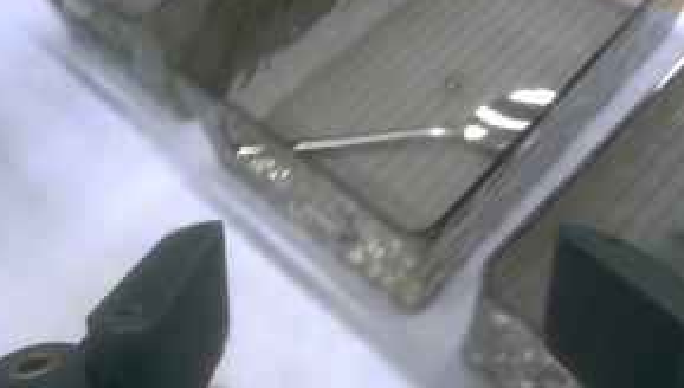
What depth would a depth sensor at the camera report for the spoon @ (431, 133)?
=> 293 mm
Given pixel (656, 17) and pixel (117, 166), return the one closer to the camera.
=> Pixel (656, 17)
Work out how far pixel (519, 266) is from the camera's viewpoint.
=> 185 mm
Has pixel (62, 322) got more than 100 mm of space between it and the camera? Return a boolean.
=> True
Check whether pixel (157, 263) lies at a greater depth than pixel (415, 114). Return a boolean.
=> False
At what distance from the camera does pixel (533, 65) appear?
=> 316 mm
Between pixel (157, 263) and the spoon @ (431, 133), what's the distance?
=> 231 mm
